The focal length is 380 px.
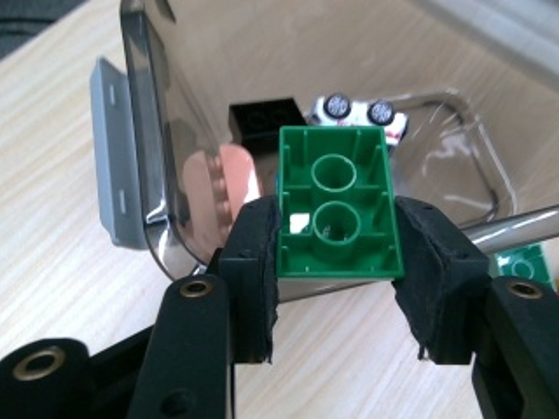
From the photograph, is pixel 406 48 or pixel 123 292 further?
pixel 406 48

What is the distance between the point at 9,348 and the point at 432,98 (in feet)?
1.114

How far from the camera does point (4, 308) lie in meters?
0.253

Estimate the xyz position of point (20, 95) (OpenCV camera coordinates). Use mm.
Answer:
(-203, -90, 310)

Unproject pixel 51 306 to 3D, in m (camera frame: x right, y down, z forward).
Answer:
(-0.146, 0.062, 0.252)

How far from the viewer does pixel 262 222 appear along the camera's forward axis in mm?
89

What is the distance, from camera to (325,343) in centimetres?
23.7

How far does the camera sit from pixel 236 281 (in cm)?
7.5

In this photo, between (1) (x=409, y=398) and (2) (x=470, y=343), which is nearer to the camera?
(2) (x=470, y=343)

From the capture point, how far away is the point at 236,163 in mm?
241

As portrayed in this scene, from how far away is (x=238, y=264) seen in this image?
0.074 meters

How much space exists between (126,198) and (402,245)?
115 millimetres

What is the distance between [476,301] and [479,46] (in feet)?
1.025

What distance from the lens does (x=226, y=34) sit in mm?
322

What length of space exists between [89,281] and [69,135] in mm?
116

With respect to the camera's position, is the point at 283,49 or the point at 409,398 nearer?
the point at 409,398

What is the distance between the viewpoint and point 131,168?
0.165 meters
